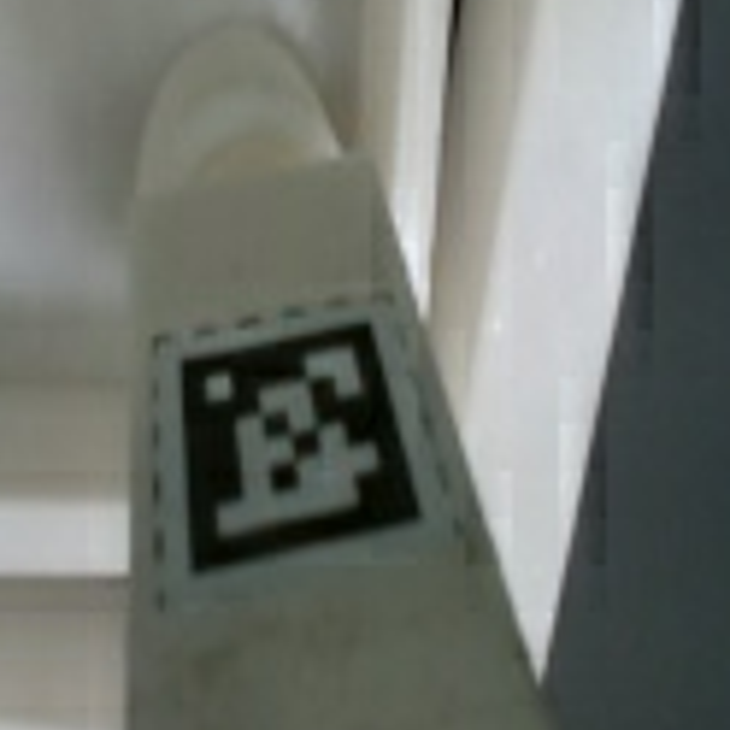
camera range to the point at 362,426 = 3 inches
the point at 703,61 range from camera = 7 inches
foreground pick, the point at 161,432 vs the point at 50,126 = the point at 161,432
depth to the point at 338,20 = 6 inches
